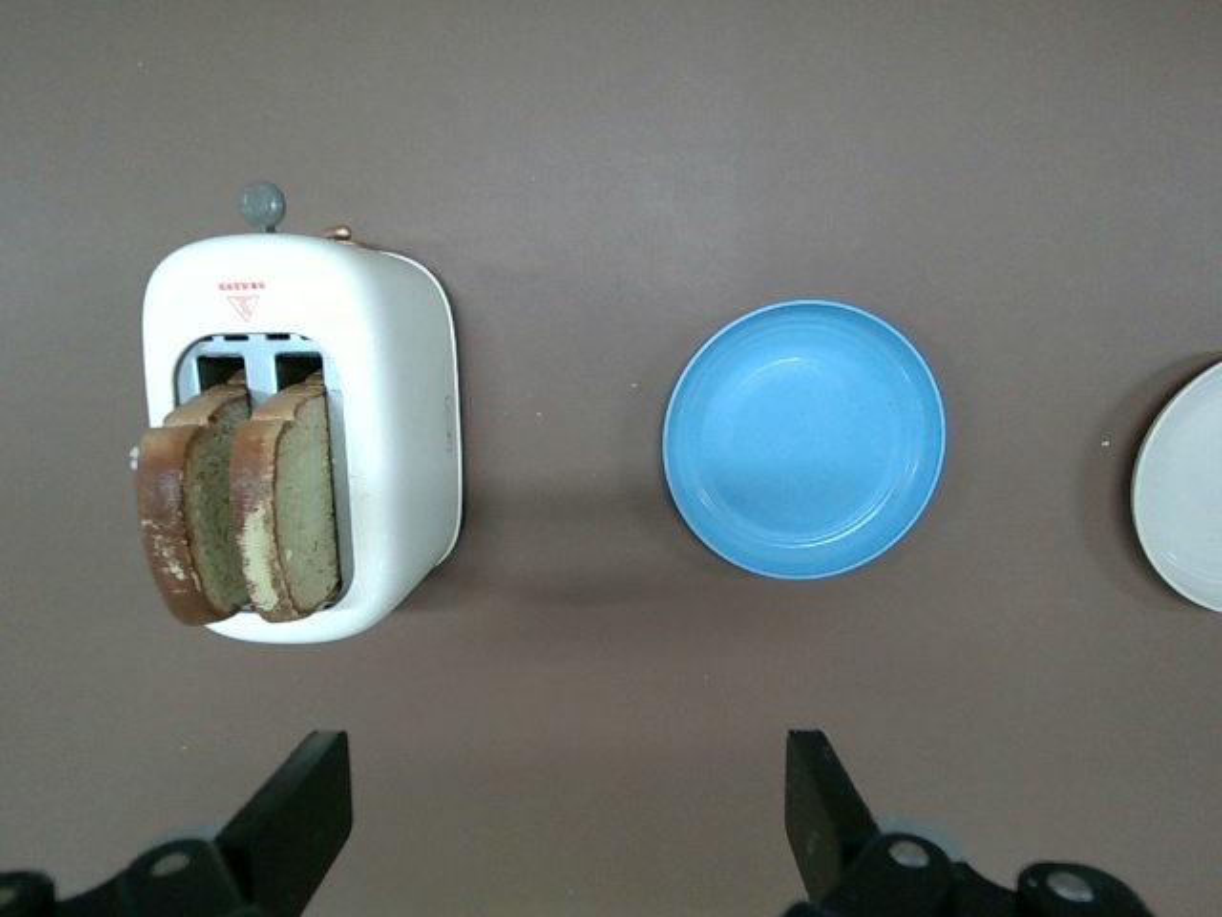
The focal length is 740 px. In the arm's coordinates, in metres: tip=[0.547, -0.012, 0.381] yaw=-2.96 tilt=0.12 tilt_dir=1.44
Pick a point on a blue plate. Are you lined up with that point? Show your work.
Blue plate: at (804, 438)
Spot straight below the gripper: (622, 442)
Error right in the image ≈ 0.133 m
Error up in the image ≈ 0.002 m
Image right, in the arm's axes = (cos(yaw), sin(yaw)) = (cos(-2.96), sin(-2.96)) = (-0.984, -0.181)
Image up, in the arm's axes = (-sin(yaw), cos(yaw)) = (0.181, -0.984)
Move = error right × image right + error up × image up = 0.133 × (-0.984, -0.181) + 0.002 × (0.181, -0.984) = (-0.131, -0.026) m
New position = tip + move = (0.547, -0.012) + (-0.131, -0.026) = (0.416, -0.038) m
Distance to move = √((-0.131)² + (-0.026)²) = 0.134 m
Lined up (within 0.02 m)? 0.134 ≥ 0.02, so no
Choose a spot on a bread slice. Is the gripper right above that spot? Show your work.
Bread slice: at (184, 453)
Spot straight below the gripper: (622, 442)
Error right in the image ≈ -0.186 m
Error up in the image ≈ 0.038 m
Image right, in the arm's axes = (cos(yaw), sin(yaw)) = (cos(-2.96), sin(-2.96)) = (-0.984, -0.181)
Image up, in the arm's axes = (-sin(yaw), cos(yaw)) = (0.181, -0.984)
Move = error right × image right + error up × image up = -0.186 × (-0.984, -0.181) + 0.038 × (0.181, -0.984) = (0.190, -0.004) m
New position = tip + move = (0.547, -0.012) + (0.190, -0.004) = (0.737, -0.016) m
Distance to move = √(0.190² + (-0.004)²) = 0.190 m
Lined up (within 0.02 m)? 0.190 ≥ 0.02, so no
